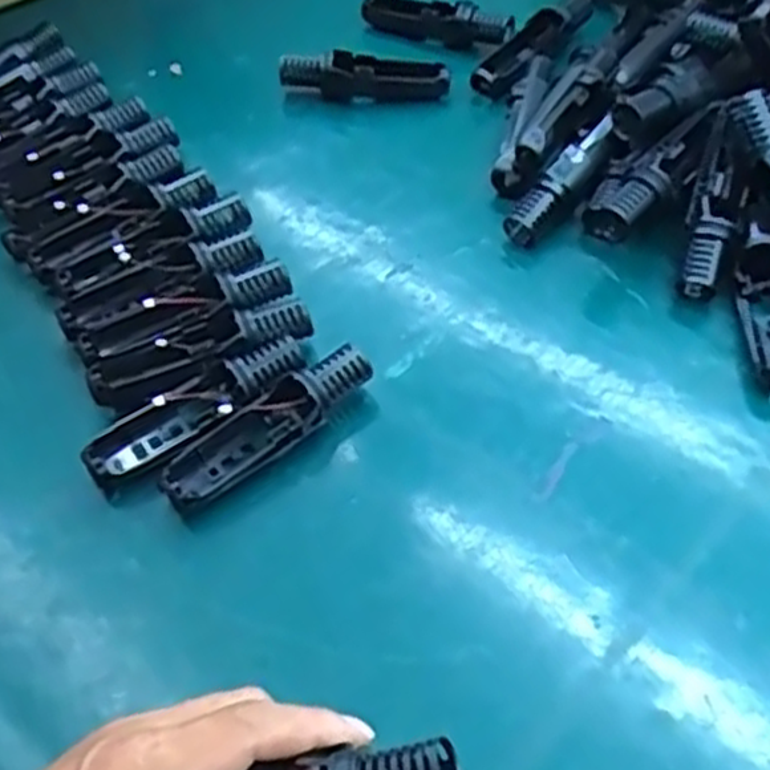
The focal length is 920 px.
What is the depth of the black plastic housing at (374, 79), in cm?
66.0
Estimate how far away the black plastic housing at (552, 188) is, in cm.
56.5
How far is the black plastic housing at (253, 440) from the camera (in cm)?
47.1
